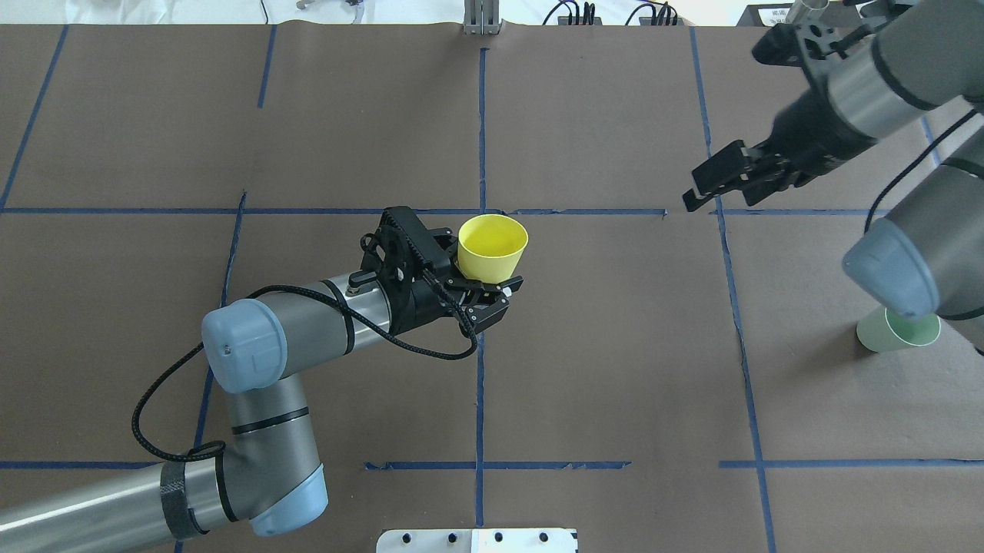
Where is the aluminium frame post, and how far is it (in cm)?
(480, 17), 99.1 cm
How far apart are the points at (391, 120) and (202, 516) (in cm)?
68.8
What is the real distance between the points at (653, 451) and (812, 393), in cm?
25.7
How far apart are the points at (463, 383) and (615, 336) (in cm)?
24.2
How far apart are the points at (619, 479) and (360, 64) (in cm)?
84.1
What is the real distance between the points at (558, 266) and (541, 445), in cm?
27.6
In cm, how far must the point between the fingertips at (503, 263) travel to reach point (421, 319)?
14.6
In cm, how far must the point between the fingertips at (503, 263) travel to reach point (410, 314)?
16.1
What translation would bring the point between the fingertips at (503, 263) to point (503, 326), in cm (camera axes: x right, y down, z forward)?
0.3, 9.3, 17.4
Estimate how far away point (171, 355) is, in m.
0.806
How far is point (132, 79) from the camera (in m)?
0.983
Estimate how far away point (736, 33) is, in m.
1.033
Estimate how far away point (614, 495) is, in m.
0.742
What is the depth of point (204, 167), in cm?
92.9
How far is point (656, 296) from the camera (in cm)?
85.2
